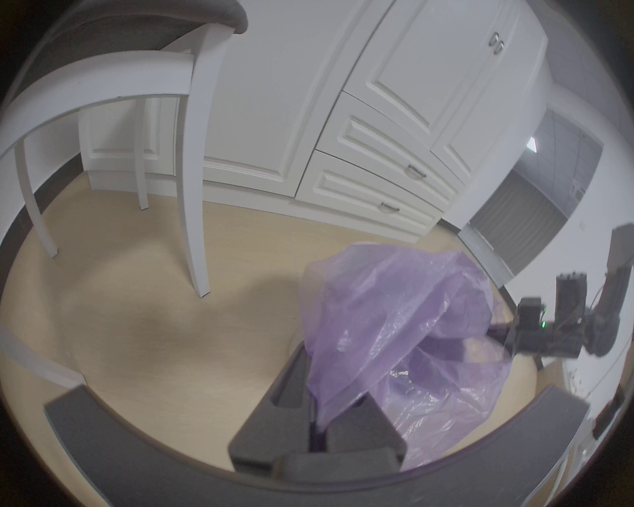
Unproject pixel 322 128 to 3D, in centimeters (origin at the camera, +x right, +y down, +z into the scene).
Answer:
(1.7, -35.0, 41.1)

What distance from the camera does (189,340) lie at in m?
0.25

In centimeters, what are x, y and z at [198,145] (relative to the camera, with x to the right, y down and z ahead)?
(-12.0, -11.1, 13.5)

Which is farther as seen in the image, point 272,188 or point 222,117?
point 272,188

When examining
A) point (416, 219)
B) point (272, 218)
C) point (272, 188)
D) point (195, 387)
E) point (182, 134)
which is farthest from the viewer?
point (416, 219)

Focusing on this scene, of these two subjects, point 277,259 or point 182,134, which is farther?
point 277,259

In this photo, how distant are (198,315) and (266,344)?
151 mm

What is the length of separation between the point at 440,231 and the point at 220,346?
1.99 metres

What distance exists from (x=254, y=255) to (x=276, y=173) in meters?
0.26

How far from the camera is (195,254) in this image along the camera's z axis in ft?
0.77

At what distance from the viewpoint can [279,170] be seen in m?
0.48

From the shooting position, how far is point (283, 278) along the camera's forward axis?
441mm

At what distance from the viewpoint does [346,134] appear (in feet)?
1.42

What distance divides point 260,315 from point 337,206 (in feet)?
1.54

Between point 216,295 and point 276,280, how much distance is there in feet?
0.49

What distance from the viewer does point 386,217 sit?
0.73m

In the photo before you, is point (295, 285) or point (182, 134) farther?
point (295, 285)

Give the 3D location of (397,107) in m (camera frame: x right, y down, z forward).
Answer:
(0.240, -0.434, 0.379)

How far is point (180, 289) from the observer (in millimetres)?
304

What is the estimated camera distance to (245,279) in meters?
0.39

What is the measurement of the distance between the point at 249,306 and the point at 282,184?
0.38 m

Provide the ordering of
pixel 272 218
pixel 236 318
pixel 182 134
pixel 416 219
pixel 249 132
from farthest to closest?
1. pixel 416 219
2. pixel 272 218
3. pixel 249 132
4. pixel 236 318
5. pixel 182 134

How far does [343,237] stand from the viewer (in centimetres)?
69.1
